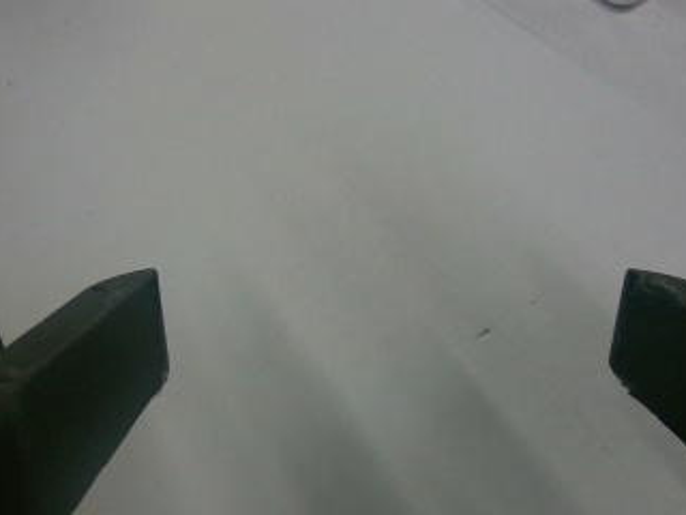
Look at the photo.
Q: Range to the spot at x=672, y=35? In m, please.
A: About 0.189 m from the camera.
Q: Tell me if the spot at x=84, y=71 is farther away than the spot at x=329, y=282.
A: yes
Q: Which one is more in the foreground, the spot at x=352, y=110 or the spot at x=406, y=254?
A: It's the spot at x=406, y=254.
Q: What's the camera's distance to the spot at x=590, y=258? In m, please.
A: Depth: 0.145 m.
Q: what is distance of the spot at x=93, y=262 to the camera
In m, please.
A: It's about 0.156 m away.
